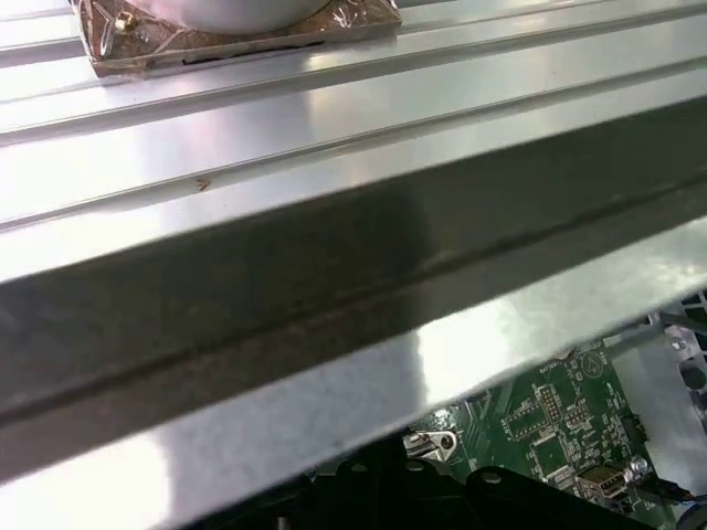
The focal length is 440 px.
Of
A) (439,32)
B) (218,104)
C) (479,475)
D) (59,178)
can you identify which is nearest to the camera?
(479,475)

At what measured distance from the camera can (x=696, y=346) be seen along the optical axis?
9.27 inches

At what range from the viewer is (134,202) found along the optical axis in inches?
7.62

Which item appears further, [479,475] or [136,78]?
[136,78]

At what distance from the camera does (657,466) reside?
224 millimetres

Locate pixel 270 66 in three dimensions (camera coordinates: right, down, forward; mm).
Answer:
(-42, -105, 226)

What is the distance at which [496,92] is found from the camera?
249 millimetres

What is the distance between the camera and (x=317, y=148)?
0.715 feet

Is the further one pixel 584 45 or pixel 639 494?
pixel 584 45

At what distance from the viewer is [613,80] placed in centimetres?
26.9

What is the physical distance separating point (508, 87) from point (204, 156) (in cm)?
17.4

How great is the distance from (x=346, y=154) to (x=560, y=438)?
16.9cm

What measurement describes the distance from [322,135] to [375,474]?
0.539ft

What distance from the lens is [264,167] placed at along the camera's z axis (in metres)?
0.210

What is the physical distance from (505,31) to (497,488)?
10.33 inches

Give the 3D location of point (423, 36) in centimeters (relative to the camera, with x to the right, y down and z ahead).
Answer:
(4.2, -13.5, 25.2)

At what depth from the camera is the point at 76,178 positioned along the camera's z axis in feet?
0.629

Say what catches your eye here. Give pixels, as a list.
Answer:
- case wall [330,288]
